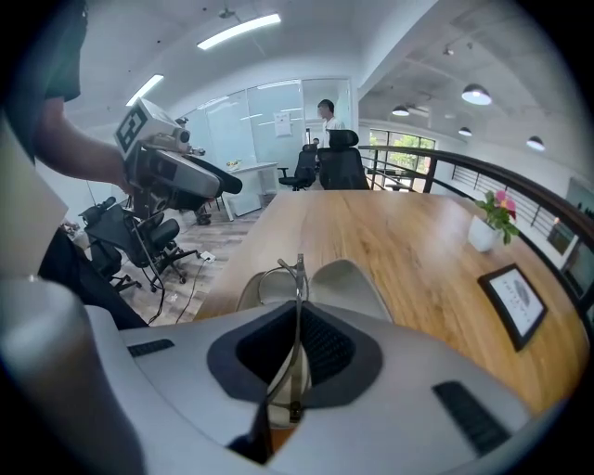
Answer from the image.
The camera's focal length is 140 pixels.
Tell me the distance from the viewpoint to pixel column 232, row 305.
About 178mm from the camera.

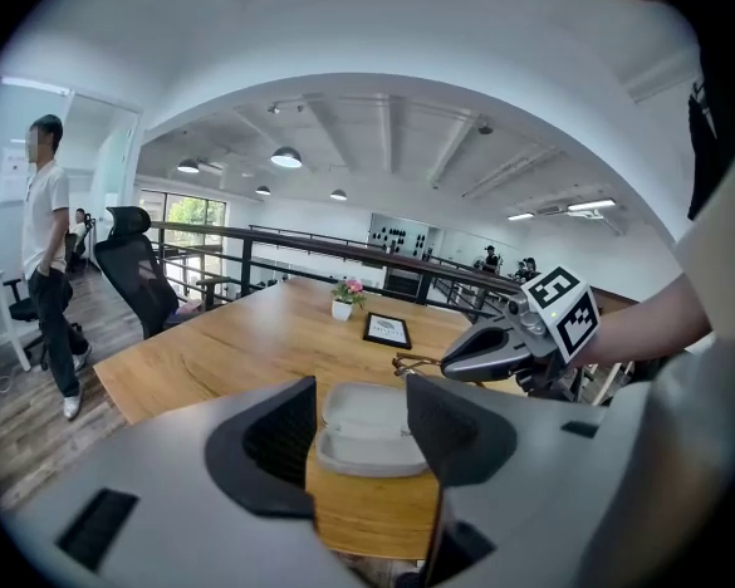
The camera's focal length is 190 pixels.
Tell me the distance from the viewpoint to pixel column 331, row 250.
About 1120mm from the camera.

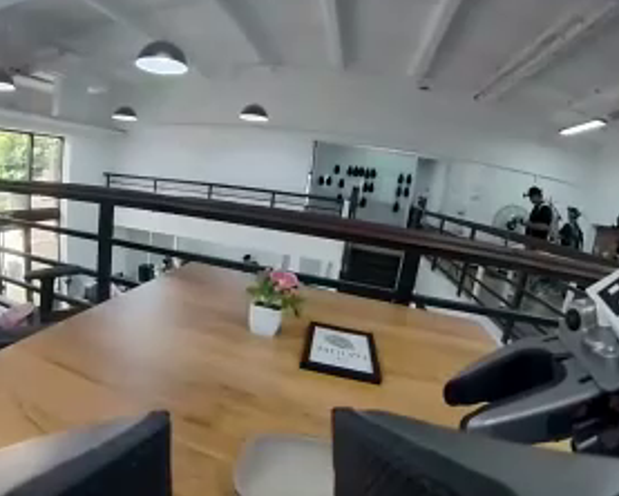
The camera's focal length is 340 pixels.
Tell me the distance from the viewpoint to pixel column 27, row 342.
About 458mm from the camera.

